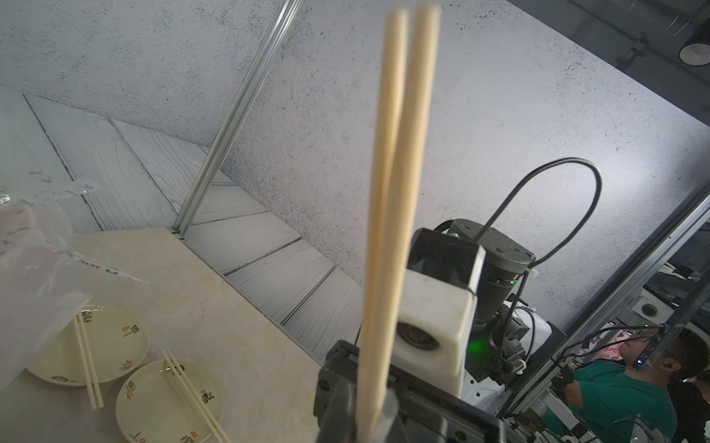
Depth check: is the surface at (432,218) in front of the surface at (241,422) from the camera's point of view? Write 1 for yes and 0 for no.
0

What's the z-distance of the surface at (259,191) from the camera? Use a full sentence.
The camera sees the surface at (259,191) at a depth of 80.1 cm.

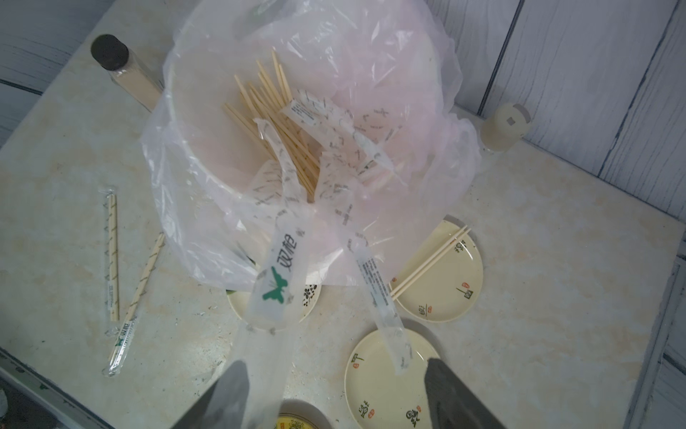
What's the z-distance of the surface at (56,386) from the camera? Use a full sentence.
The camera sees the surface at (56,386) at a depth of 36.9 cm.

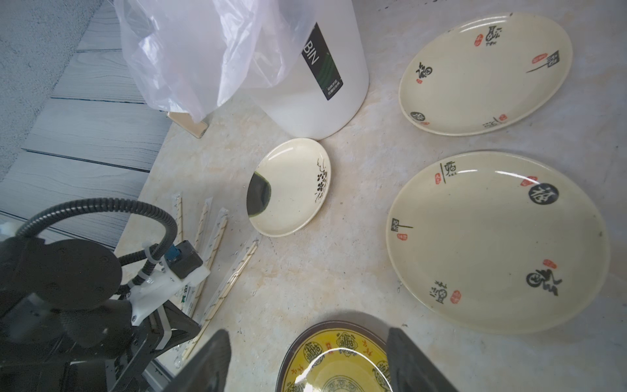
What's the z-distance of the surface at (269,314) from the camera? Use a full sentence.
The camera sees the surface at (269,314) at a depth of 28.6 cm.

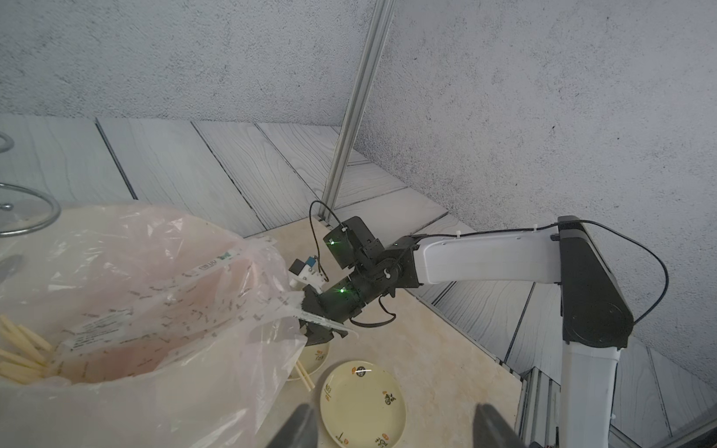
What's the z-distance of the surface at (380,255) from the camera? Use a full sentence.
The camera sees the surface at (380,255) at a depth of 41.3 cm.

